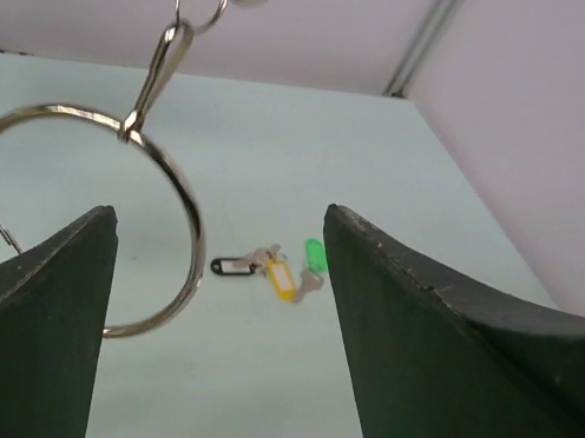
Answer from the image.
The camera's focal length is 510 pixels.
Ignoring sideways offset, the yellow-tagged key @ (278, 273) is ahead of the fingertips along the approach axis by 16.1 centimeters.
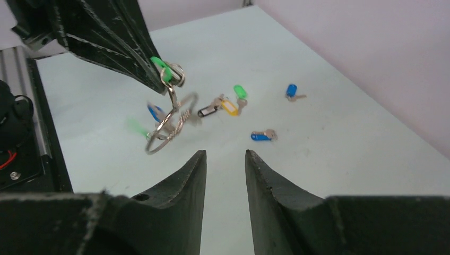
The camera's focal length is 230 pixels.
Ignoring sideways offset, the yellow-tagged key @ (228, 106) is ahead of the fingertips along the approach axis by 29.4 centimeters.
